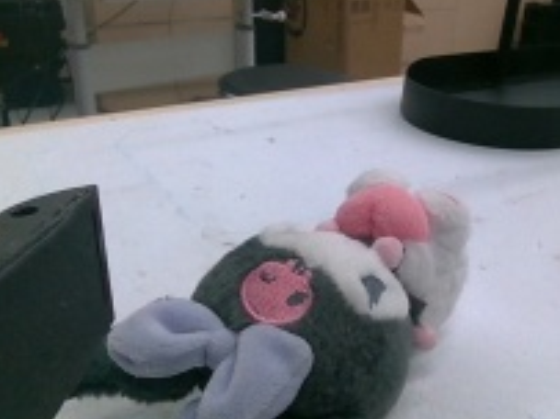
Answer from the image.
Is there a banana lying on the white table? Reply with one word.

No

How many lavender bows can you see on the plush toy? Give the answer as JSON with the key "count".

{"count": 1}

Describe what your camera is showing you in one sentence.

A dark and white plush toy with a lavender bow and pink details lies on a white table, with a black round-edged object and a cardboard box behind it.

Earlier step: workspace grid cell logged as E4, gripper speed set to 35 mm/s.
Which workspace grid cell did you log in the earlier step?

The workspace grid cell logged was E4.

Distance from the surface at [128, 175] to the plush toy at [329, 326]?

23.3 cm

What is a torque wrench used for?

A torque wrench is used to tighten a bolt or nut to a specific torque.

